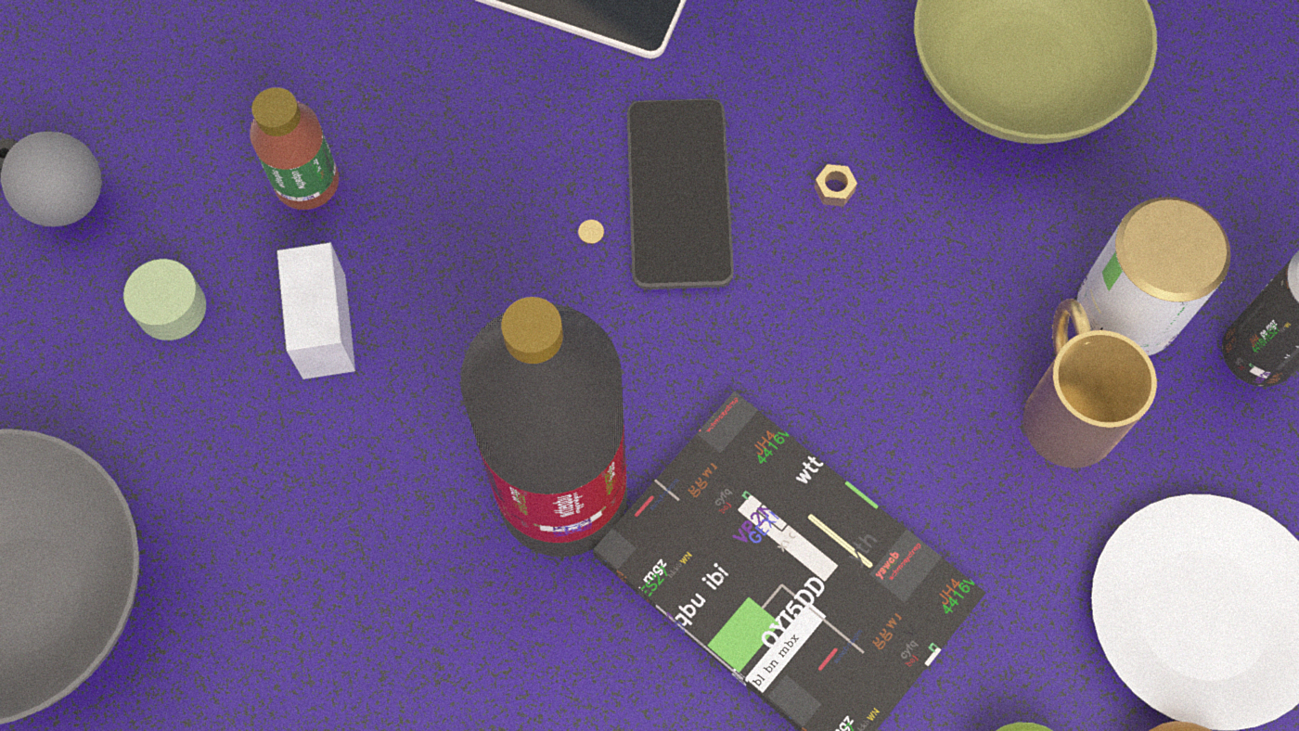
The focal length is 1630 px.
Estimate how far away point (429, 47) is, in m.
1.227
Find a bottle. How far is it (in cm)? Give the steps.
Pixel: (292, 149)
Opposite edges: (260, 161), (323, 135)
Apparent size = √((323 - 260)² + (161 - 135)²) = 68 px
Actual size ≈ 4.6 cm
Distance = focal length · actual size / apparent size = 1630 · 4.6 / 68 = 110.3 cm
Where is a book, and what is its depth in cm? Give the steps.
Pixel: (788, 574)
Opposite edges: (659, 475), (916, 680)
Apparent size = √((916 - 659)² + (680 - 475)²) = 329 px
Actual size ≈ 21.4 cm
Distance = focal length · actual size / apparent size = 1630 · 21.4 / 329 = 106.0 cm
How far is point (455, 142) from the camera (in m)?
1.199
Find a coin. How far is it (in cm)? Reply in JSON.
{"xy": [591, 231], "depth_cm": 117.2}
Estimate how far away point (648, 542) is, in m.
1.077
